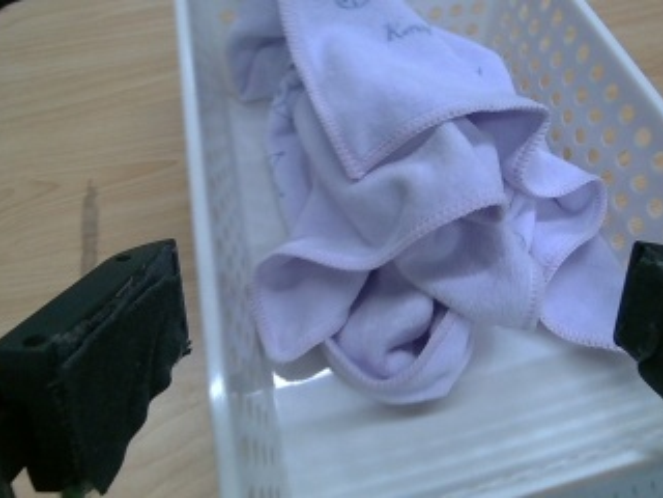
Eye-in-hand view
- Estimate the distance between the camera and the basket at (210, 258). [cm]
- 16.3 cm.
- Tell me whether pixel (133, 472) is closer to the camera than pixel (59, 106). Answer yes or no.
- Yes.
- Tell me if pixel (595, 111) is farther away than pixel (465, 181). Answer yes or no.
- Yes.
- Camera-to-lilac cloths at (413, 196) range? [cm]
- 17.8 cm.
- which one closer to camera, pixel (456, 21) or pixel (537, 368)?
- Pixel (537, 368).
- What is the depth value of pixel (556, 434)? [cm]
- 20.4 cm.
